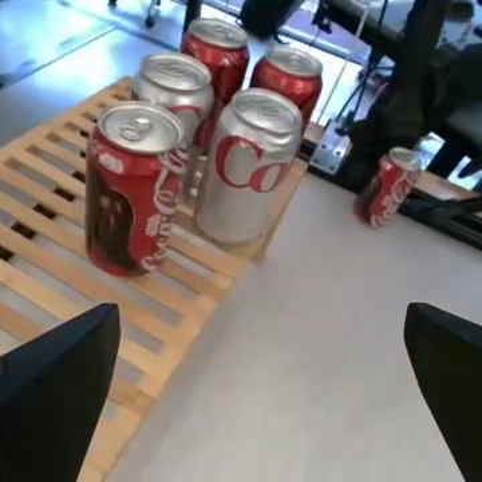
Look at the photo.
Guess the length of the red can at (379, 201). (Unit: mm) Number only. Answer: 126
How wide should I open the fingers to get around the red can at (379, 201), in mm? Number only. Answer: 56
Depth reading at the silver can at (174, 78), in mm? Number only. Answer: 317
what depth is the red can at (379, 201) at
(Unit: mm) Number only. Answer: 673
